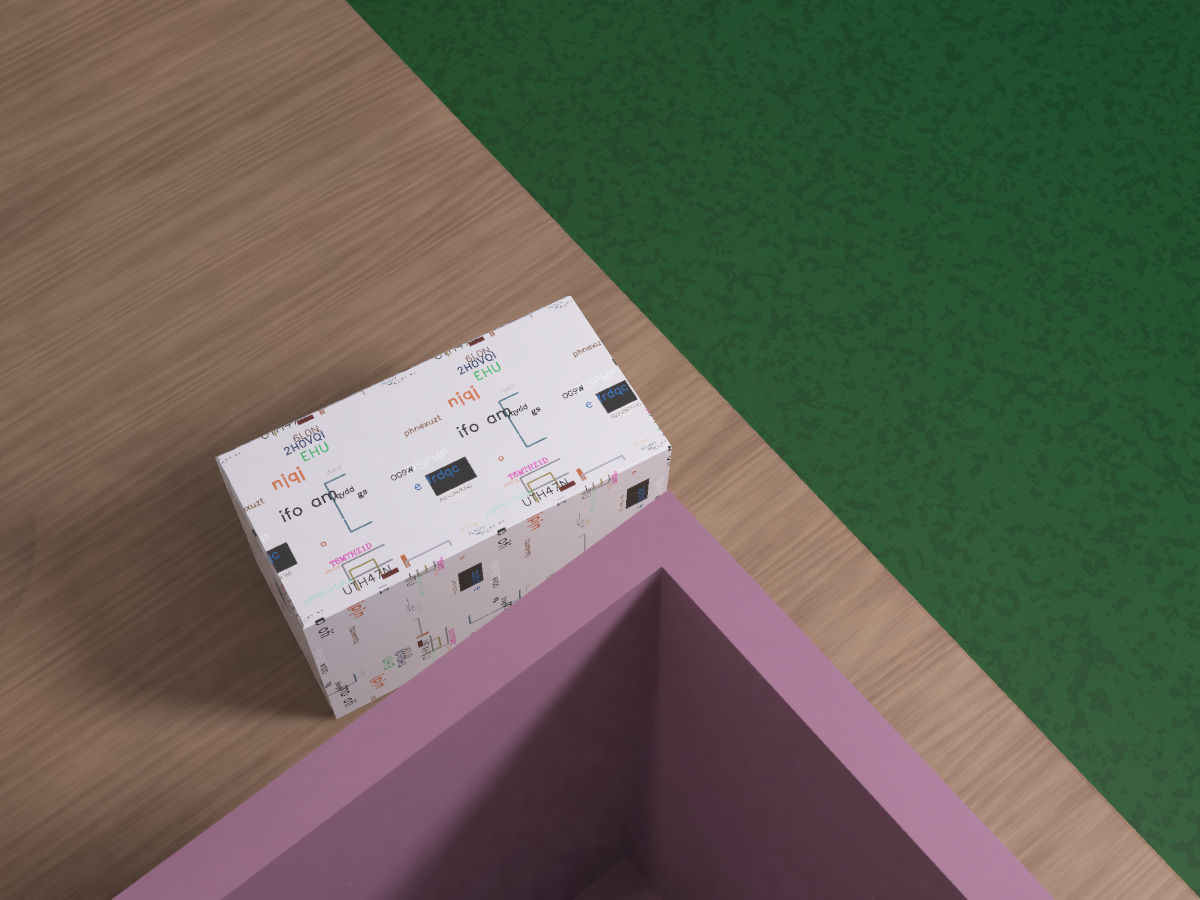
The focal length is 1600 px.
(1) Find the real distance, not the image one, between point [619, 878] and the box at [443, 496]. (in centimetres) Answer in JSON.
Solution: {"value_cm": 13.2}
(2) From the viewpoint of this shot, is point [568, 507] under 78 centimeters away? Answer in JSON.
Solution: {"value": true}
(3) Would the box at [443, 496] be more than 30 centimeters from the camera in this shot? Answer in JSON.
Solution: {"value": true}
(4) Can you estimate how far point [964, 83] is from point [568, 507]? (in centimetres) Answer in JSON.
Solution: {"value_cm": 119.2}
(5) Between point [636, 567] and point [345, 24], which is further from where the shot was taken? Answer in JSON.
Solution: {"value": "point [345, 24]"}
